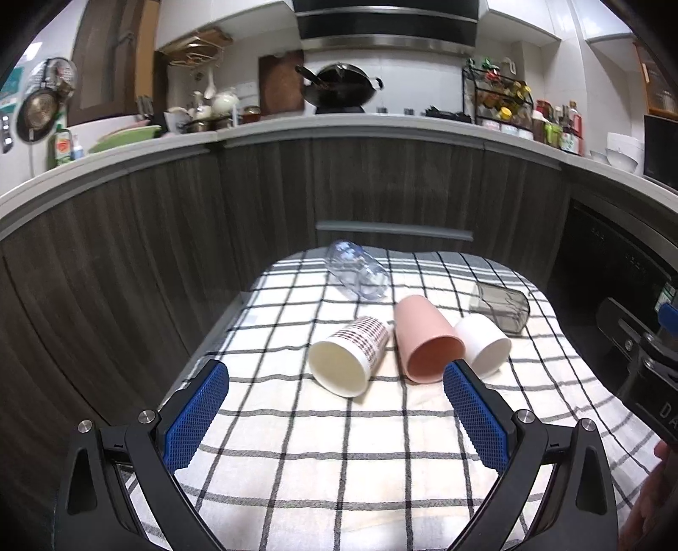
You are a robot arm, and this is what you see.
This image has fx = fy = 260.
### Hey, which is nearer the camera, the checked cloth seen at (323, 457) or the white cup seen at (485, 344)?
checked cloth

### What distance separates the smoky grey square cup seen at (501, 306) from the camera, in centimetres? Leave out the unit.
32.5

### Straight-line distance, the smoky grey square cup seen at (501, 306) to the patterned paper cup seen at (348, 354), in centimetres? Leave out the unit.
24.8

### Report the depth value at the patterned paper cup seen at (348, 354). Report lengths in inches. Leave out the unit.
9.6

